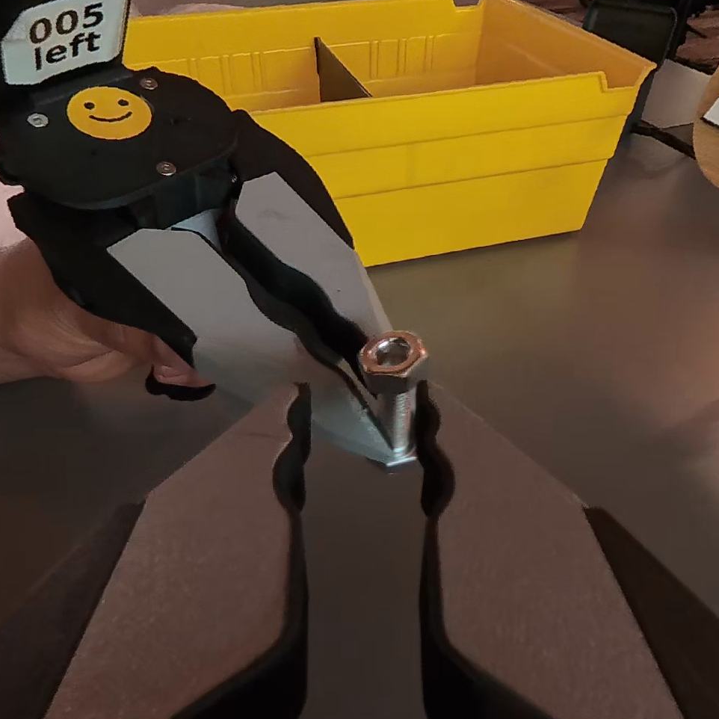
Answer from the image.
Distance from the surface at (562, 260) to the surface at (167, 351)?
=> 281 mm
How far back from the lens is the surface at (135, 274)?
=> It's 181 mm away.
Based on this photo, what's the distance between the surface at (467, 595) and the surface at (374, 470)?
=> I'd say 191 mm.
The surface at (184, 392) from the surface at (707, 377), distance?
=> roughly 264 mm
Depth of the surface at (467, 595) from the viewer?
=> The depth is 75 mm.
